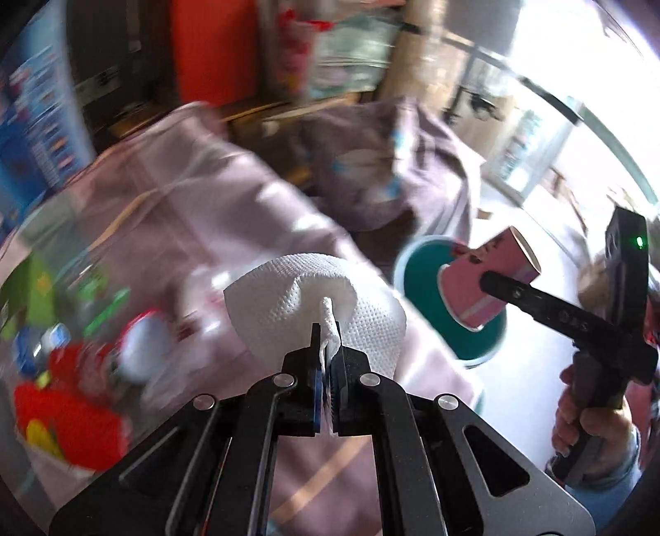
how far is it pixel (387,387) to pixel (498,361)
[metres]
Approx. 0.976 metres.

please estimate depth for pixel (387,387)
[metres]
Approx. 0.070 metres.

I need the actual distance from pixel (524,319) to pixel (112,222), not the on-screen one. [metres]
Approx. 1.374 metres.

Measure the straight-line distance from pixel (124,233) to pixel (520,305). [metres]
Approx. 0.451 metres.

